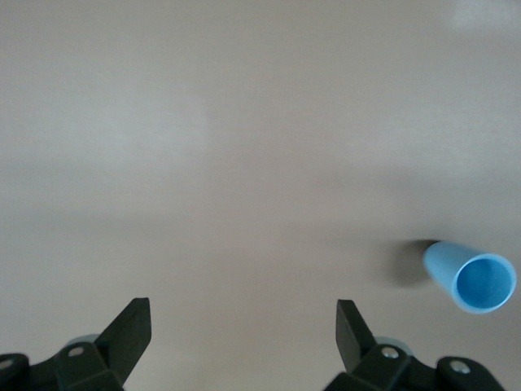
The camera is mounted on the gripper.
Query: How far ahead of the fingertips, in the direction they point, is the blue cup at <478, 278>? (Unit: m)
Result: 0.284 meters
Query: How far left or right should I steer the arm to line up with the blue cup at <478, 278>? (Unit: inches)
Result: 12.7 inches right
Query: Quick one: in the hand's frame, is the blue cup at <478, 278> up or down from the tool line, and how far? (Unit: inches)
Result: 3.1 inches down
